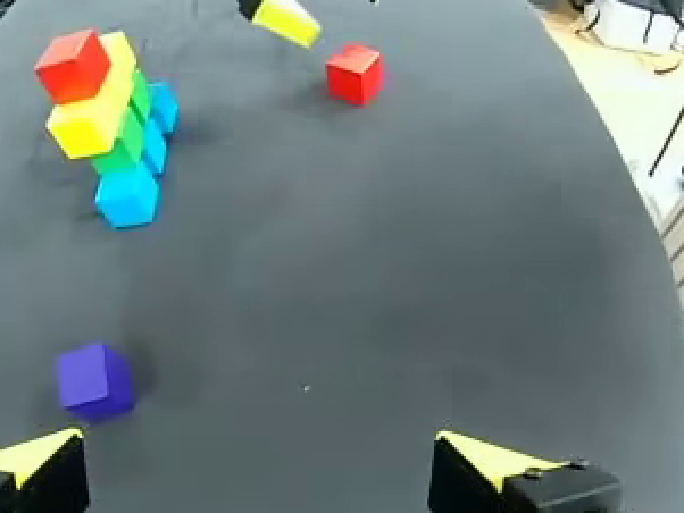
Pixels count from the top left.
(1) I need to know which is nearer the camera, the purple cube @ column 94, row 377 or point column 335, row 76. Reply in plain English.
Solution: Comparing the purple cube @ column 94, row 377 with point column 335, row 76, the nearer to the camera is the purple cube @ column 94, row 377.
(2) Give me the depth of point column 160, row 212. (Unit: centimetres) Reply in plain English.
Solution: Point column 160, row 212 has a depth from the camera of 30.0 cm.
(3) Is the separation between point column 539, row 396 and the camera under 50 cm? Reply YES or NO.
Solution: YES
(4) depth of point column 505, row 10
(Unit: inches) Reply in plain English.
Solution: The camera sees point column 505, row 10 at a depth of 15.9 in.
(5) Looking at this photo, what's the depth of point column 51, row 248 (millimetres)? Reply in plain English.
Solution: The camera is separated from point column 51, row 248 by 291 mm.
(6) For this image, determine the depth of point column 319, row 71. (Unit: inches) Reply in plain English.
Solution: The distance between the lens and point column 319, row 71 is 14.3 in.
